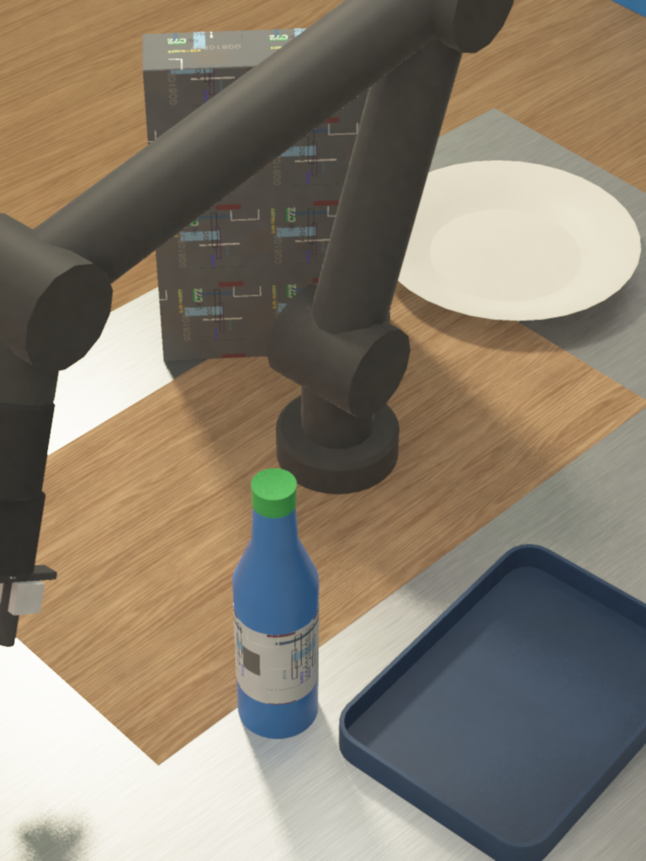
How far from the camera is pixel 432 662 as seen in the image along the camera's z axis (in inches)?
55.15

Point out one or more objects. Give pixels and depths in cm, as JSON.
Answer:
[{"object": "plate", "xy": [517, 241], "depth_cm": 178.7}]

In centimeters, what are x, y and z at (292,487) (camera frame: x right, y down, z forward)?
(-2.0, 3.7, 121.3)

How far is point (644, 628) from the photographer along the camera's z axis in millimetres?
1426

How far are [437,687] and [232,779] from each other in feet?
0.564

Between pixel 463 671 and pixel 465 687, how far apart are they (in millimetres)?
15

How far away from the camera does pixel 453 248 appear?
1779 mm

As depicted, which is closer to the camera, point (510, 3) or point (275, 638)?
point (275, 638)

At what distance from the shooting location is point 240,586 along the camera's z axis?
1263 millimetres

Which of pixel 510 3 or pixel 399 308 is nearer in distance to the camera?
pixel 510 3

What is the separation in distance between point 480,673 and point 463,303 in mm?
432

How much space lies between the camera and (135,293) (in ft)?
9.980

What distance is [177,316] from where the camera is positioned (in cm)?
162.6

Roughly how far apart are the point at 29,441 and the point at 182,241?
39.0cm

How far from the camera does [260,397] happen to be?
162.5cm

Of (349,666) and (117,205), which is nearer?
(117,205)

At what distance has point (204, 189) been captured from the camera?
1.258 meters

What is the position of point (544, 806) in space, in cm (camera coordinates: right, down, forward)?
(15.6, 26.5, 130.4)
